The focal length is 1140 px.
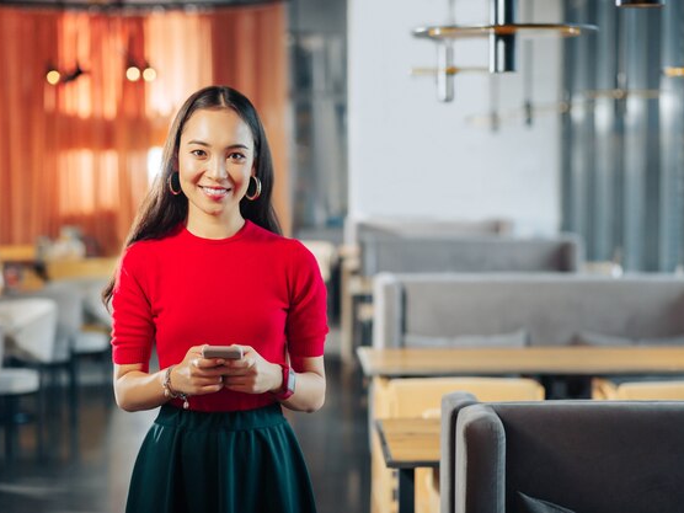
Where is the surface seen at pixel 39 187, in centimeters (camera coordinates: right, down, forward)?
(-339, -77, 1278)

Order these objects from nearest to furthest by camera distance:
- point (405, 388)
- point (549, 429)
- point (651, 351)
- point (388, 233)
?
point (549, 429) < point (405, 388) < point (651, 351) < point (388, 233)

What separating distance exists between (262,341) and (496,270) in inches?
254

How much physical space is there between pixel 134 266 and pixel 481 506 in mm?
1044

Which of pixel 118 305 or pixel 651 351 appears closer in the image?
pixel 118 305

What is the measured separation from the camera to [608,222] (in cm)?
1038

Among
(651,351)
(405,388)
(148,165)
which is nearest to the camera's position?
(405,388)

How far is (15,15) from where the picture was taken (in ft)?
41.1

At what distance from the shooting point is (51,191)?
506 inches

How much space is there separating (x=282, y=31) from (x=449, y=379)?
358 inches

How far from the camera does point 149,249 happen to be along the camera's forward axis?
229cm

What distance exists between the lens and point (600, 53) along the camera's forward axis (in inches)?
421

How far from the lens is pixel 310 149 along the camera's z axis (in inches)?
527

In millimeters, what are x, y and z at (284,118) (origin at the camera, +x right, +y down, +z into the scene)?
(-660, -1590, 13168)

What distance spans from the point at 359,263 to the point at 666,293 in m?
2.90

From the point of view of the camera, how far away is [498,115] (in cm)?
1106

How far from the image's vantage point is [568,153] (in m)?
11.9

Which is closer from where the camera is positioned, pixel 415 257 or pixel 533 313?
pixel 533 313

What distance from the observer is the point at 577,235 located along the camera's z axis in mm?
11539

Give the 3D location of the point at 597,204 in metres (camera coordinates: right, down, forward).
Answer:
(2.45, -0.50, 10.97)

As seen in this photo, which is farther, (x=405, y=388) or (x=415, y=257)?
(x=415, y=257)

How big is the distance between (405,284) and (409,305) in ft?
0.40

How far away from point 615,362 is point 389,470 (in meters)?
1.29
